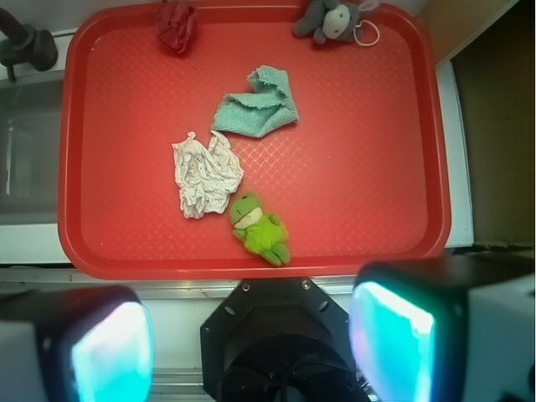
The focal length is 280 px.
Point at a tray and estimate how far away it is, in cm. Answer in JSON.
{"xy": [359, 167], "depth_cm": 29.6}
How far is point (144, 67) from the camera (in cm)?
30.2
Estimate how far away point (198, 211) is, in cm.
27.5
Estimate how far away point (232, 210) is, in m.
0.267
